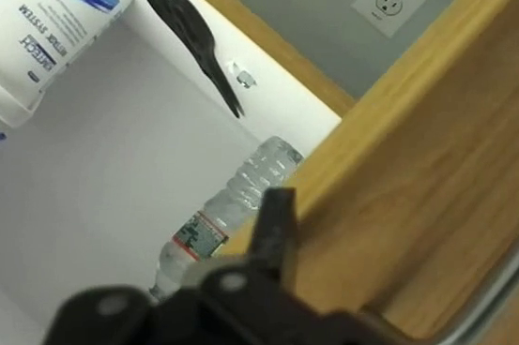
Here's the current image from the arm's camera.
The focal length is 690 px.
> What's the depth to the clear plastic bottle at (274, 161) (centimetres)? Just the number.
69.0
